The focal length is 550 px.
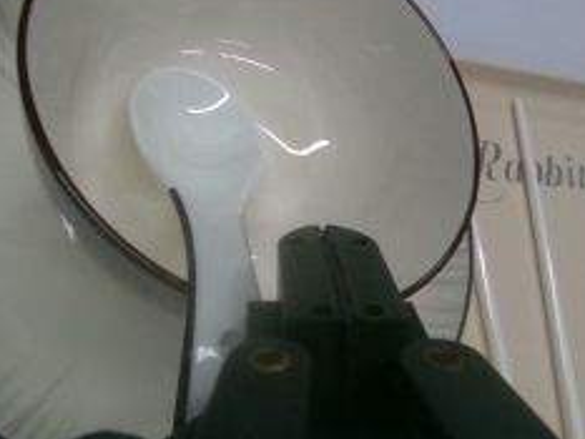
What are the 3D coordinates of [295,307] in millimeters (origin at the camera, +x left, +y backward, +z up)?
(0, -83, -13)

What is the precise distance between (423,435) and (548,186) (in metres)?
0.235

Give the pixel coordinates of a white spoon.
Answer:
[204, 174]

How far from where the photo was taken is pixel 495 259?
0.789 feet

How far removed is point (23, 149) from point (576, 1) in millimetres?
329

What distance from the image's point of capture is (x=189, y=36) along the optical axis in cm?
16.2

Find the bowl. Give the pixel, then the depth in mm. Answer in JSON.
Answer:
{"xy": [239, 76], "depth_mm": 171}

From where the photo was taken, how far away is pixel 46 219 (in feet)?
0.544

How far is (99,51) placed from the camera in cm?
13.4

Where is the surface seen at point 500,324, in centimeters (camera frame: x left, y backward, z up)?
(-8.7, -23.0, -4.4)

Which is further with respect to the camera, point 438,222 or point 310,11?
point 310,11

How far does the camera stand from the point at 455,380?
6.8 cm

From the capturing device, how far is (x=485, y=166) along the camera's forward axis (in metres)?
0.256

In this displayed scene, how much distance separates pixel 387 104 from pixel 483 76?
0.415 feet

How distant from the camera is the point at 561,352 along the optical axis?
237 millimetres

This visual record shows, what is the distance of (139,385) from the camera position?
157 mm

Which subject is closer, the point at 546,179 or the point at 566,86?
the point at 546,179

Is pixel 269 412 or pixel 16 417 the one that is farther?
pixel 16 417

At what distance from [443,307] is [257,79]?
115 mm
